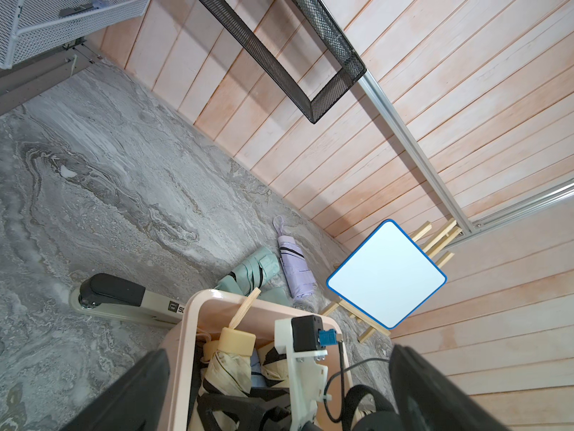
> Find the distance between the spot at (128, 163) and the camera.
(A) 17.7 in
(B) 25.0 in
(A)
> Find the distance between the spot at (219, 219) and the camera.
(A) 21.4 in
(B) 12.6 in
(A)
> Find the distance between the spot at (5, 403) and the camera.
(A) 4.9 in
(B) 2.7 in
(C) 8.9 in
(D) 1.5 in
(C)
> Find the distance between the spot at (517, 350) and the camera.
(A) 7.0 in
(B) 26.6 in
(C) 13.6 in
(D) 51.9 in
(B)
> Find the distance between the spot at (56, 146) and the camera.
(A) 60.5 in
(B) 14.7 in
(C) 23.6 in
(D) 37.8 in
(B)
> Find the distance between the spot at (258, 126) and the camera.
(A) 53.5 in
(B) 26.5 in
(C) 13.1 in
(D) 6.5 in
(B)
